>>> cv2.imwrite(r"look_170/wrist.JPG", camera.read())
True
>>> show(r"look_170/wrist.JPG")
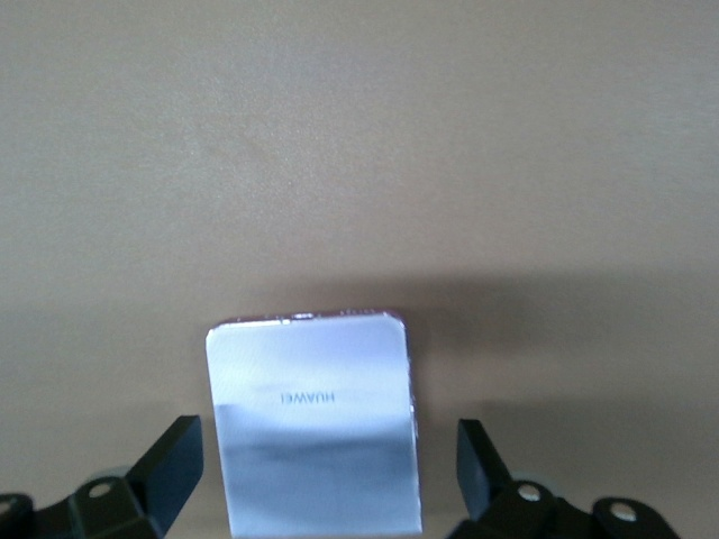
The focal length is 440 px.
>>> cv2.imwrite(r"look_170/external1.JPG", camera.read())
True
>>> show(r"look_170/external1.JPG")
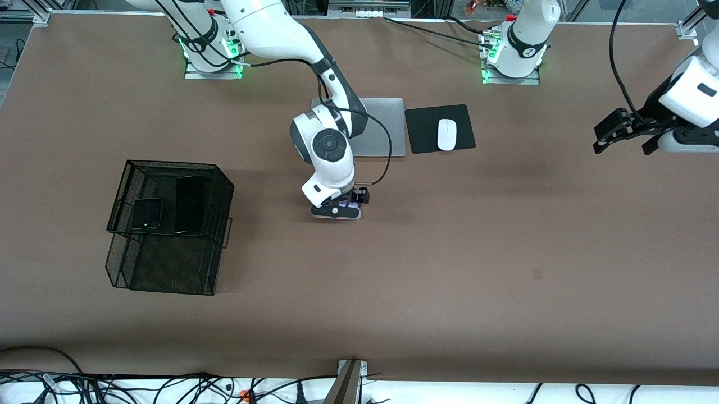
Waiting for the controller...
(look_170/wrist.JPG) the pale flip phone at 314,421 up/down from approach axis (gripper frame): Up: 0.3 inches.
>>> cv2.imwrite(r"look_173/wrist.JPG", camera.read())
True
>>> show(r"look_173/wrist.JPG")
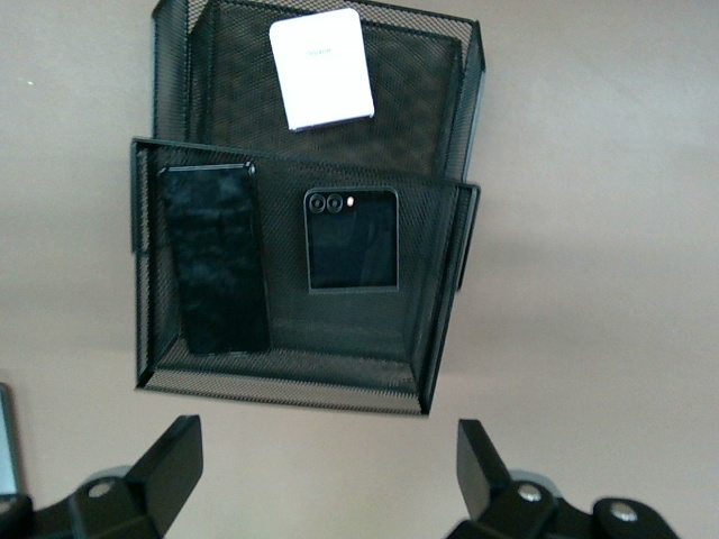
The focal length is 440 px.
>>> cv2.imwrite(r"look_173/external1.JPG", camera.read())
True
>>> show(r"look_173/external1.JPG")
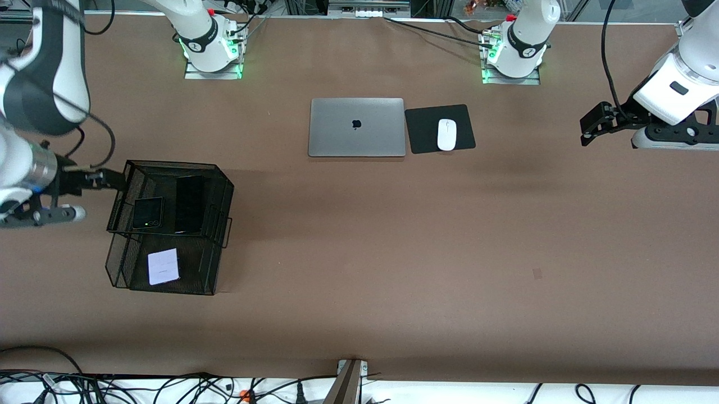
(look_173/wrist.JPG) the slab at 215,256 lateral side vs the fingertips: Left.
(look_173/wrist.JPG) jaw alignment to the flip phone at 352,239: Right: 0.2 inches / up: 2.5 inches.
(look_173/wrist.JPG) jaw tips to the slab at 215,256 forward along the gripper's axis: 7.4 inches.
